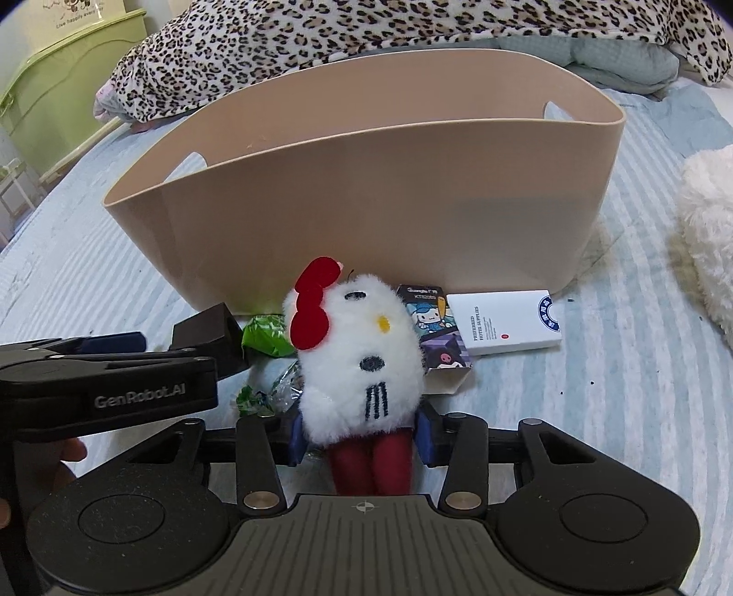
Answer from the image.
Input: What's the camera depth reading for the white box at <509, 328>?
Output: It's 16.7 centimeters away.
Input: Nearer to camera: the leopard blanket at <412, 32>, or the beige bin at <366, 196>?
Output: The beige bin is nearer the lens.
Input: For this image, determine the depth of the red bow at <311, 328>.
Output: Maybe 11.9 centimeters.
